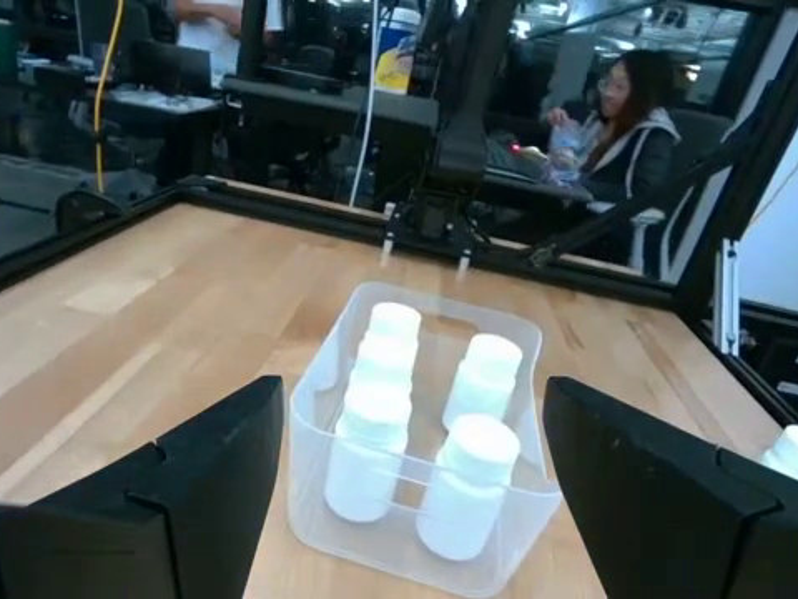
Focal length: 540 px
To touch the white bottle at (459, 509), the robot must shift its gripper 3.9 centimeters right, 11.9 centimeters down and 10.6 centimeters forward.
